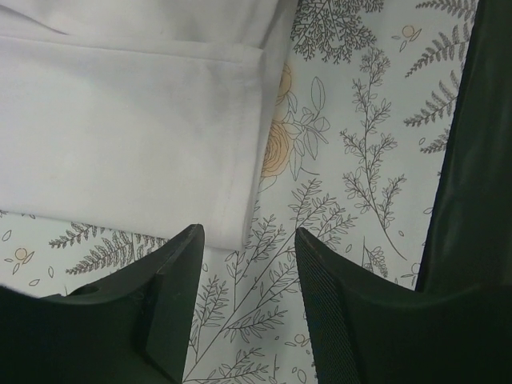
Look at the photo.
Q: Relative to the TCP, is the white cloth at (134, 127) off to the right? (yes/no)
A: No.
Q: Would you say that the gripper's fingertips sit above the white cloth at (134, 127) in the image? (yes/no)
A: No.
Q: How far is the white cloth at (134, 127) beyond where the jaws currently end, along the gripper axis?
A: 7.1 centimeters.
